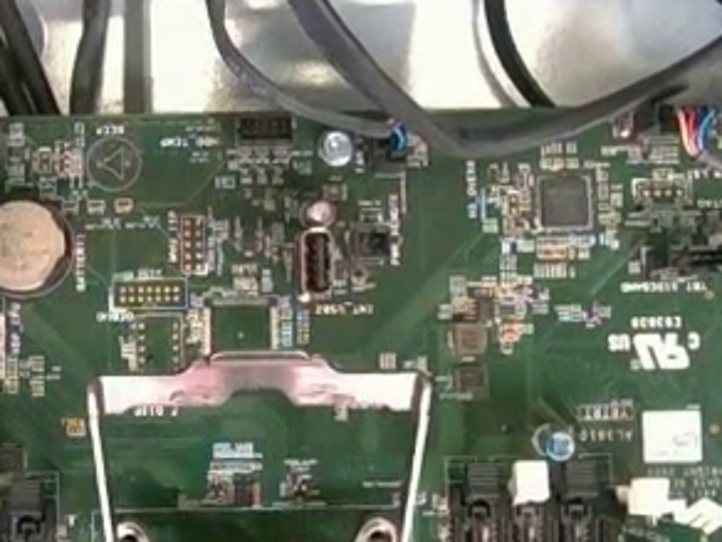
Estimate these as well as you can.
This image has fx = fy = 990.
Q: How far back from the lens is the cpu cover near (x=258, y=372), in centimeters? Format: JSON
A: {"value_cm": 21.4}
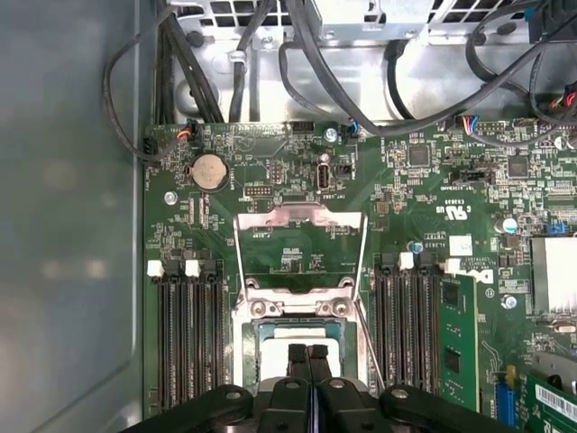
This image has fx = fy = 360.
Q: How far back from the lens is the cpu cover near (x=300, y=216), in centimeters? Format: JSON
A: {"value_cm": 20.5}
